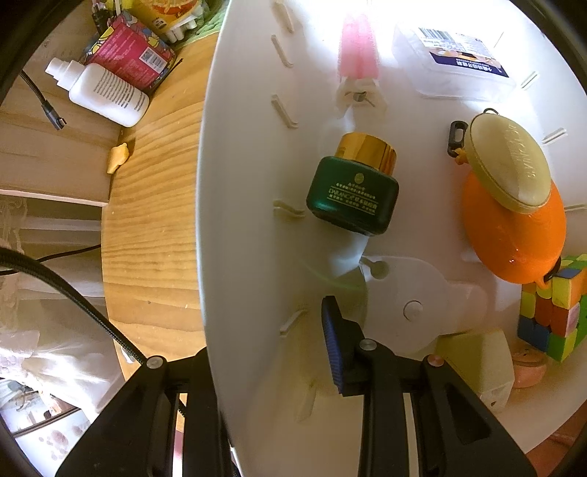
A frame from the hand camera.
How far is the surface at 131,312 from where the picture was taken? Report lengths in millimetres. I'd say 279 millimetres.
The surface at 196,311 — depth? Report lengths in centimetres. The depth is 24.9 centimetres.
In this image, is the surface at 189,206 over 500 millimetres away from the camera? no
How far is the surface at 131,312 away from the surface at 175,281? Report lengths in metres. My estimate is 0.123 metres.
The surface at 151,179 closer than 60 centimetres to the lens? yes
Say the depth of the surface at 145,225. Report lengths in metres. The depth is 0.272 metres.
